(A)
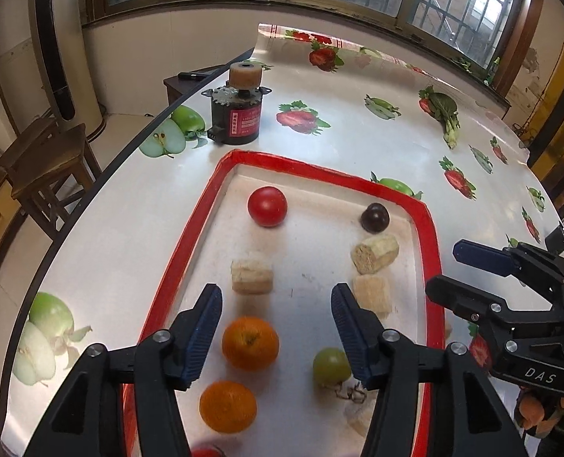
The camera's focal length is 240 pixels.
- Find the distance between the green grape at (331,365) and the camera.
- 13.1 cm
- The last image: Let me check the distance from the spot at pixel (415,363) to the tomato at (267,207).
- 15.1 cm
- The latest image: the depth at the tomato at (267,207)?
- 18.8 cm
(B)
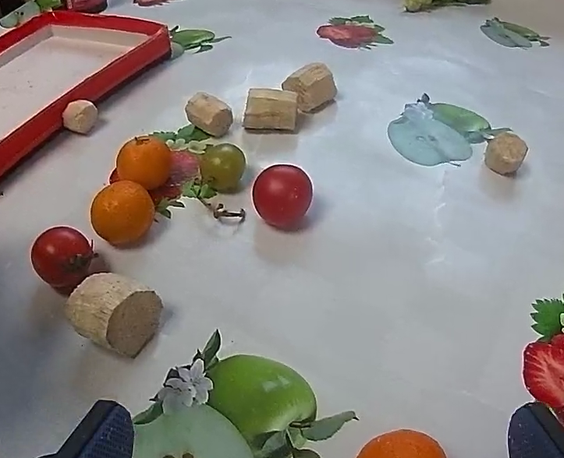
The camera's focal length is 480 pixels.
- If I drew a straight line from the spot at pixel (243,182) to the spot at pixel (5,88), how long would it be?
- 29.0 cm
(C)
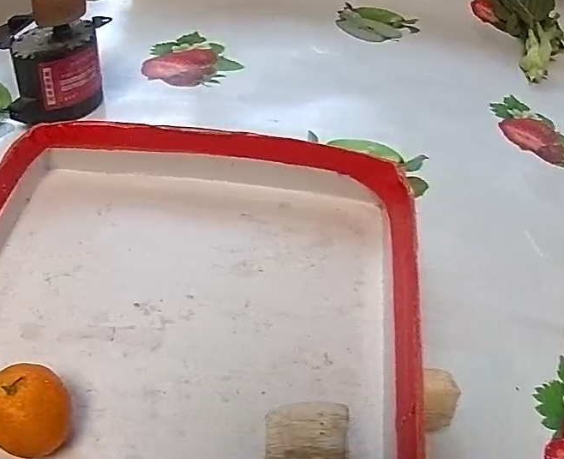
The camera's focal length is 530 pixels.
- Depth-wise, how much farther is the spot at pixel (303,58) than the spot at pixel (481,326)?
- 17.3 cm
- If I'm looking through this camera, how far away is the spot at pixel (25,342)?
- 20.8 cm
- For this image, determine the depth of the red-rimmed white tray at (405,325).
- 20.7 cm
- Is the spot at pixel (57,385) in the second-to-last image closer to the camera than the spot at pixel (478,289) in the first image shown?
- nope
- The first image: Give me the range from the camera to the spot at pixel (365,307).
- 15.8 cm
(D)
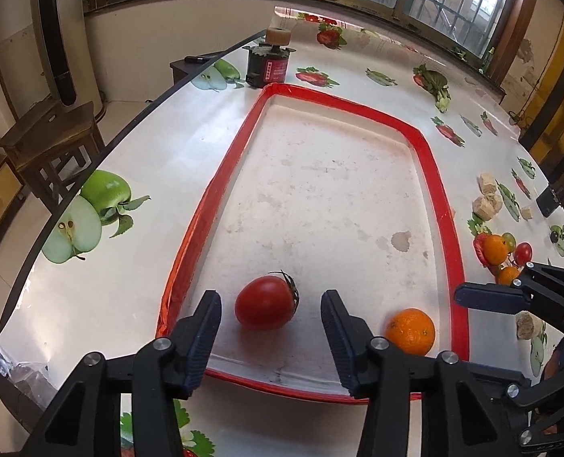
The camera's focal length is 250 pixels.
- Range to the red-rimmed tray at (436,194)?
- 22.4 cm
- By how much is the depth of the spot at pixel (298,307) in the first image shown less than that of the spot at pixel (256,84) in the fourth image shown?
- 13.7 cm
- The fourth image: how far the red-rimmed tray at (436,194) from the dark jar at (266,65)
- 26.6 cm
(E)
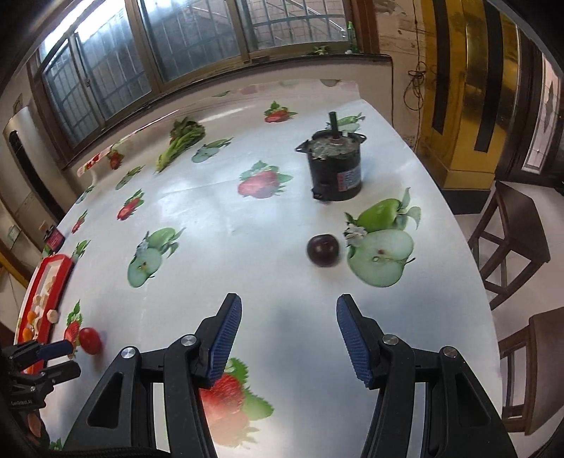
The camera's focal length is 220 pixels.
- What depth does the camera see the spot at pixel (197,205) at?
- 27.7 cm
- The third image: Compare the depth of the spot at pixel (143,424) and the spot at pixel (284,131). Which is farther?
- the spot at pixel (284,131)
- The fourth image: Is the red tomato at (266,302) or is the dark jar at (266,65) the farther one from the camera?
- the dark jar
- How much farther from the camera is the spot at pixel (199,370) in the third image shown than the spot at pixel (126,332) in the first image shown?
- 6.8 cm
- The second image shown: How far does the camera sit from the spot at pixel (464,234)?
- 25.8 cm
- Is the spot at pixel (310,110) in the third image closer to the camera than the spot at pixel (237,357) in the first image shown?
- nope
